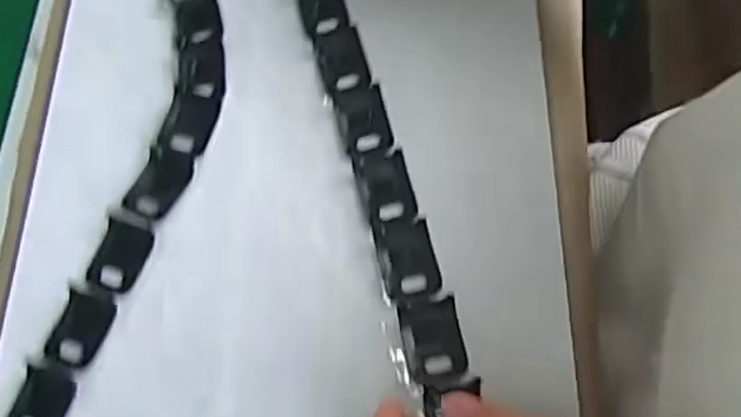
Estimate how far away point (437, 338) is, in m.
0.338
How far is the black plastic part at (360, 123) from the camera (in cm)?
39.2
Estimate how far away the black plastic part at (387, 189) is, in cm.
37.6
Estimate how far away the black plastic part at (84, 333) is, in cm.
36.3
